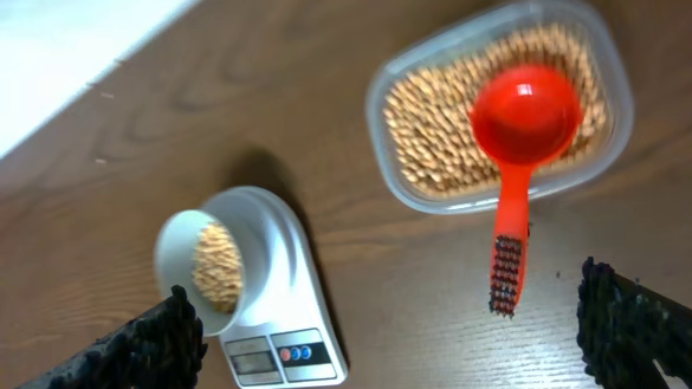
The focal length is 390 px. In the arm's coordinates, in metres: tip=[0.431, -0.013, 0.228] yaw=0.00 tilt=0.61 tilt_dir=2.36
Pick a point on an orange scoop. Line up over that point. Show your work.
Orange scoop: at (526, 111)
Where the gripper would land: (492, 229)
Gap right in the image ≈ 0.018 m
Gap up in the image ≈ 0.076 m
Image right, in the arm's axes = (cos(yaw), sin(yaw)) = (cos(0.00), sin(0.00)) = (1.000, 0.000)
Image up, in the arm's axes = (-sin(yaw), cos(yaw)) = (0.000, 1.000)
Move = gap right · image right + gap up · image up = 0.018 · (1.000, 0.000) + 0.076 · (0.000, 1.000) = (0.018, 0.076) m
New position = tip + move = (0.431, -0.013) + (0.018, 0.076) = (0.449, 0.063) m
Length of the move = √(0.018² + 0.076²) = 0.078 m
Lined up already (within 0.02 m)? 0.078 ≥ 0.02, so no
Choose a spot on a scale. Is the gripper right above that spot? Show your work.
Scale: at (279, 344)
Where the gripper would land: (492, 229)
Gap right in the image ≈ -0.227 m
Gap up in the image ≈ -0.146 m
Image right, in the arm's axes = (cos(yaw), sin(yaw)) = (cos(0.00), sin(0.00)) = (1.000, 0.000)
Image up, in the arm's axes = (-sin(yaw), cos(yaw)) = (0.000, 1.000)
Move = gap right · image right + gap up · image up = -0.227 · (1.000, 0.000) + (-0.146) · (0.000, 1.000) = (-0.227, -0.146) m
New position = tip + move = (0.431, -0.013) + (-0.227, -0.146) = (0.204, -0.159) m
Length of the move = √((-0.227)² + (-0.146)²) = 0.270 m
Lined up (within 0.02 m)? 0.270 ≥ 0.02, so no
